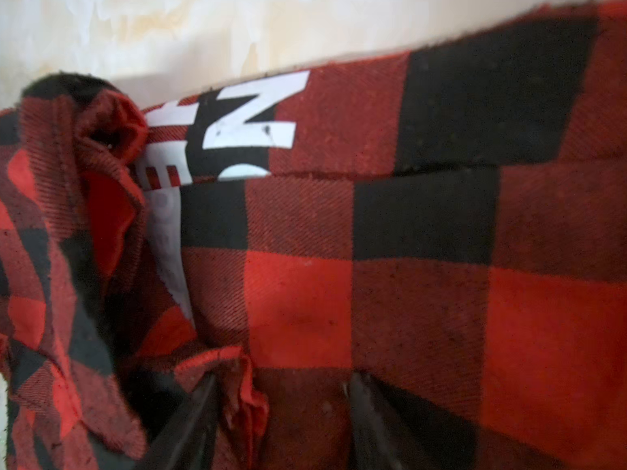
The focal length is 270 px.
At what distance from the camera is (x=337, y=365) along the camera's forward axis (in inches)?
3.71

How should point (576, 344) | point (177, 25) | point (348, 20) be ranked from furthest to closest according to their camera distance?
point (177, 25), point (348, 20), point (576, 344)

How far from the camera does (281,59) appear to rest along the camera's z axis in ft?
0.338

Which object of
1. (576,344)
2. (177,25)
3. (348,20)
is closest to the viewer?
(576,344)

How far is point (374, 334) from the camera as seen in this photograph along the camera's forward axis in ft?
0.291

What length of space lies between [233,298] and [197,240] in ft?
0.084

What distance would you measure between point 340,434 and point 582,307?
76mm

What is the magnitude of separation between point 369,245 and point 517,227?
0.120 feet

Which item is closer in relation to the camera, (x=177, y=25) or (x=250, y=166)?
(x=250, y=166)

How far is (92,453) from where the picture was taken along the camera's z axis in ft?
0.303

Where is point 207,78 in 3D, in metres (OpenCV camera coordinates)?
(-0.047, -0.065, 0.115)

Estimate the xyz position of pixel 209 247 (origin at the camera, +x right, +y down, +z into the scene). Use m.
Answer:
(-0.040, 0.005, 0.101)

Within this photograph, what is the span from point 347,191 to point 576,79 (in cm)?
5.6

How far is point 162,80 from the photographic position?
0.405 ft

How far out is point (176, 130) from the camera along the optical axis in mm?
101

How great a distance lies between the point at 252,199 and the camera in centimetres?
9.4

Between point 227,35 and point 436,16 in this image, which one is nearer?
point 436,16

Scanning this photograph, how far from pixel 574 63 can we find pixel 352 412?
108mm

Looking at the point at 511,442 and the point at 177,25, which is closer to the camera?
the point at 511,442

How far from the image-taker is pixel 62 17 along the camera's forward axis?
14.6 cm

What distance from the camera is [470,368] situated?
80 millimetres

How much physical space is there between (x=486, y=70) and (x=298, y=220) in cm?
6.2

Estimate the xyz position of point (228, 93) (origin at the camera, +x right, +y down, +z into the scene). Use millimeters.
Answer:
(-32, -50, 99)
